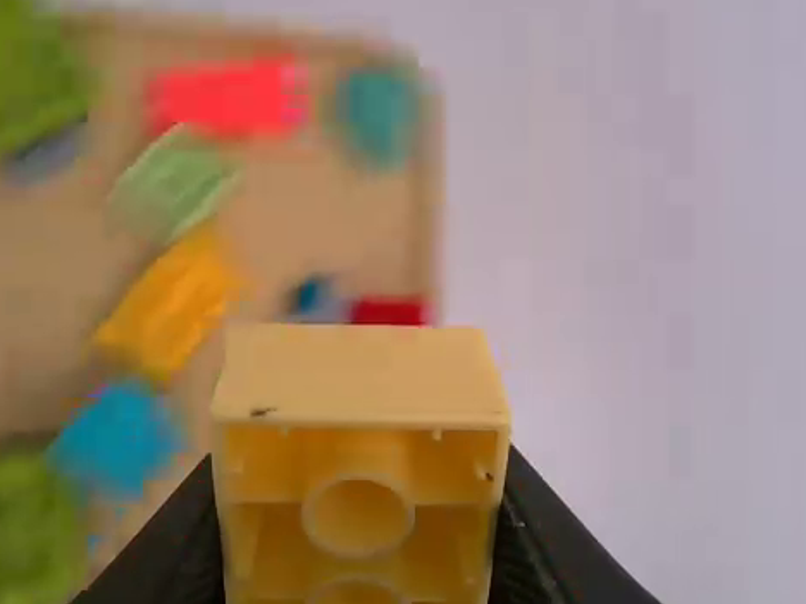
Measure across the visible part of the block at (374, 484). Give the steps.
Actual size ≈ 3.1 cm
Endpoints: (216, 484), (502, 484)
Apparent size = 502 − 216 = 286 px
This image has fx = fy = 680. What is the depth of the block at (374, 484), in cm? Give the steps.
Distance from the camera = focal length × actual size / apparent size = 680 × 3.1 / 286 = 7.4 cm
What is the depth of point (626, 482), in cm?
29.0
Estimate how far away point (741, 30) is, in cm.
34.7
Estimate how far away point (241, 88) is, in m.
0.28
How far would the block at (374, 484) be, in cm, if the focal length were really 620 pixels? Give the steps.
Distance from the camera = focal length × actual size / apparent size = 620 × 3.1 / 286 = 6.7 cm
